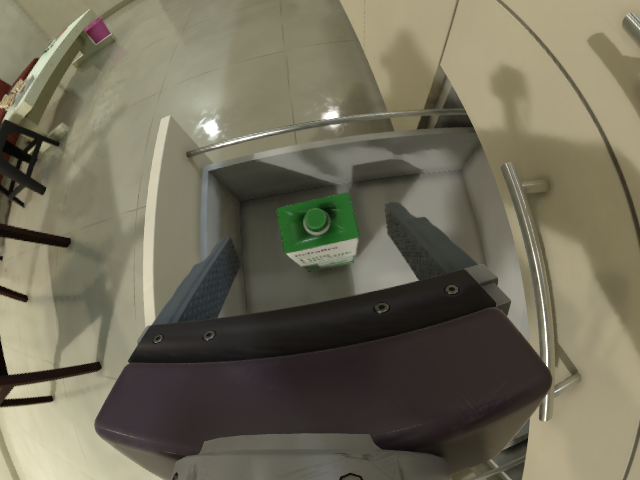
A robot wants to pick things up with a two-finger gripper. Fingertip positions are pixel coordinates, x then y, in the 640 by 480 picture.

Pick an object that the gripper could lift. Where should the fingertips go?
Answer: [[312, 196], [325, 258]]

